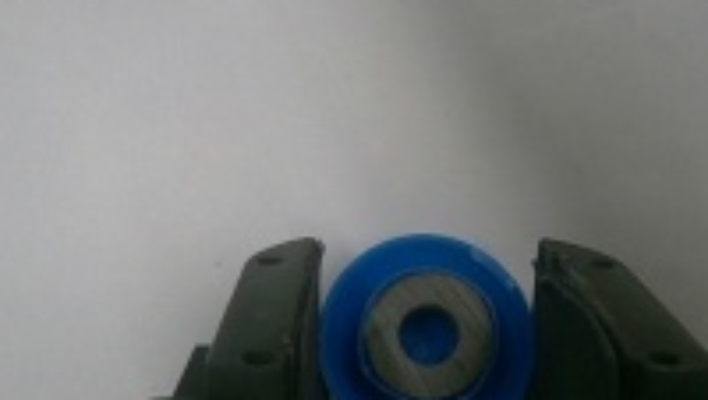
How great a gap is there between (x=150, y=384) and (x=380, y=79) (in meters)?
0.06

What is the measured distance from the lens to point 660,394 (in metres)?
0.07

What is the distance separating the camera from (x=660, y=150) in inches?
4.72

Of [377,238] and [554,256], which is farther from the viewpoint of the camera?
[377,238]

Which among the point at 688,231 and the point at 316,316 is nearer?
the point at 316,316

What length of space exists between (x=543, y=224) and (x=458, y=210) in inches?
0.51

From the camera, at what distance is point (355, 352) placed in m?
0.09

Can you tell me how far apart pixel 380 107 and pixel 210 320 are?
4.2 cm

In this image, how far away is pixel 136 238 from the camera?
0.12m

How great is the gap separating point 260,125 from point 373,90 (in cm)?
1.9

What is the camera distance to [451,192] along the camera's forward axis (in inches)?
4.65

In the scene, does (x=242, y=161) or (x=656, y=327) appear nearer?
(x=656, y=327)

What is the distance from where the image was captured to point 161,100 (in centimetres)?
12.5

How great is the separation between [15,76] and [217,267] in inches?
1.83

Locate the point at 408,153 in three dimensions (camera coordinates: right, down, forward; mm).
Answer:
(9, -7, 121)

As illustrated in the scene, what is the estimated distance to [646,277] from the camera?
11.3 cm

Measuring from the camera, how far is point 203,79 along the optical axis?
4.95 inches

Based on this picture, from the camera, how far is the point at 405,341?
0.09 m

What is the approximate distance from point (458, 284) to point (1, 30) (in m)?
0.09

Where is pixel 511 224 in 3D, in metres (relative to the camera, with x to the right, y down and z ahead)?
(0.024, 0.004, 0.116)

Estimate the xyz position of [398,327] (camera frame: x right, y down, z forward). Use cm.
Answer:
(0.5, 1.5, 8.9)
